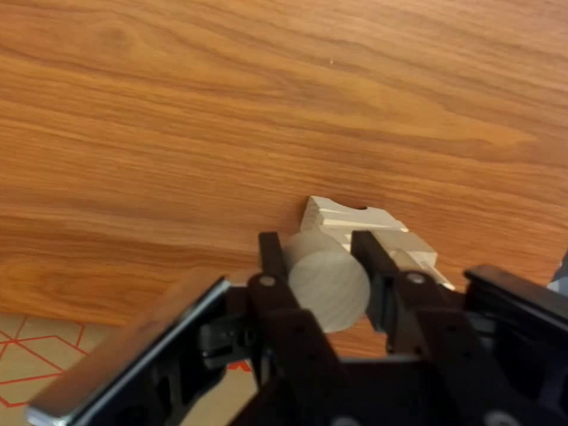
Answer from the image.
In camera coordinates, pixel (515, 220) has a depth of 0.371 m.
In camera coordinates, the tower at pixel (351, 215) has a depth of 0.314 m.
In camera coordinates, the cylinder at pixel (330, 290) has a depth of 0.151 m.
